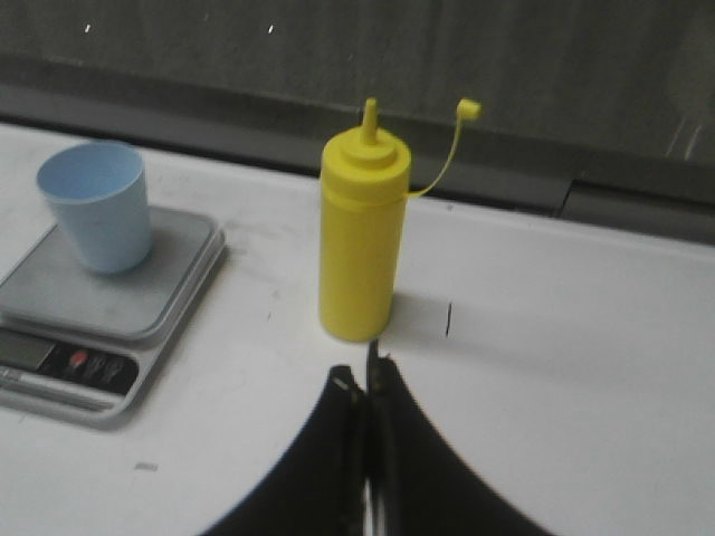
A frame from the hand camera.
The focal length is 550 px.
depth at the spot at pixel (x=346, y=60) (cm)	55.2
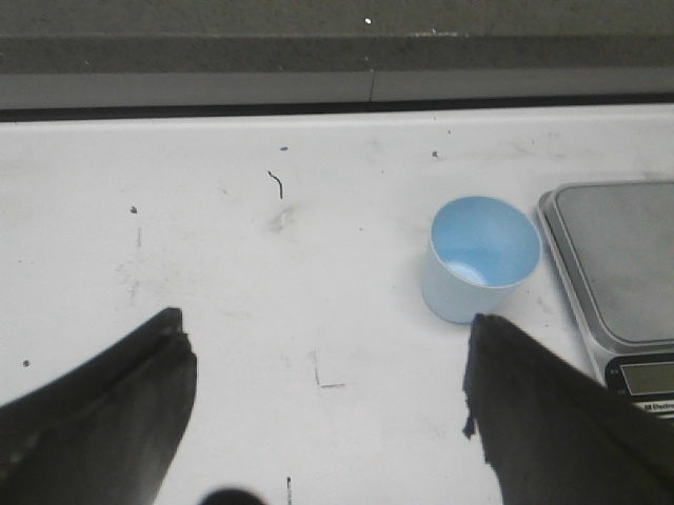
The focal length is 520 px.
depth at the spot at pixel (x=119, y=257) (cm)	42.3
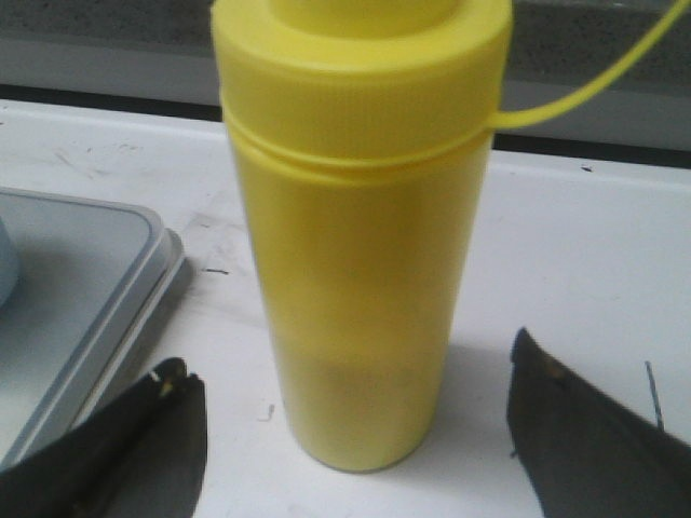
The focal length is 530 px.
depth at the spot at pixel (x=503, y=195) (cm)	31.8
